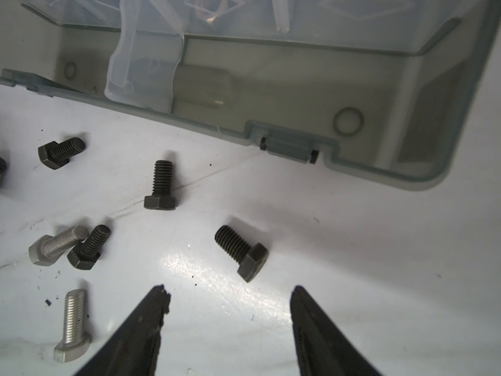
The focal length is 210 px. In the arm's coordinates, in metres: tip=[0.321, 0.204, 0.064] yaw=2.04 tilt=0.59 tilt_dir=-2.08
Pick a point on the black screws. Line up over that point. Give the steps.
Black screws: pixel (160, 185)
Going straight down, the gripper lands at: (242, 269)
Offset right in the image ≈ -0.063 m
Offset up in the image ≈ 0.046 m
Image right, in the arm's axes = (cos(yaw), sin(yaw)) = (cos(2.04), sin(2.04)) = (-0.452, 0.892)
Image up, in the arm's axes = (-sin(yaw), cos(yaw)) = (-0.892, -0.452)
Move = offset right × image right + offset up × image up = -0.063 × (-0.452, 0.892) + 0.046 × (-0.892, -0.452) = (-0.013, -0.077) m
Target = tip + move = (0.321, 0.204) + (-0.013, -0.077) = (0.308, 0.127) m
Length of the move = √((-0.013)² + (-0.077)²) = 0.078 m
Lined up before moving (within 0.02 m)? 0.078 ≥ 0.02, so no
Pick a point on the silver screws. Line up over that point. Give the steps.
Silver screws: pixel (73, 328)
Going straight down, the gripper lands at: (242, 269)
Offset right in the image ≈ -0.158 m
Offset up in the image ≈ -0.075 m
Image right, in the arm's axes = (cos(yaw), sin(yaw)) = (cos(2.04), sin(2.04)) = (-0.452, 0.892)
Image up, in the arm's axes = (-sin(yaw), cos(yaw)) = (-0.892, -0.452)
Move = offset right × image right + offset up × image up = -0.158 × (-0.452, 0.892) + (-0.075) × (-0.892, -0.452) = (0.138, -0.107) m
Target = tip + move = (0.321, 0.204) + (0.138, -0.107) = (0.459, 0.097) m
Length of the move = √(0.138² + (-0.107)²) = 0.175 m
Lined up before moving (within 0.02 m)? 0.175 ≥ 0.02, so no
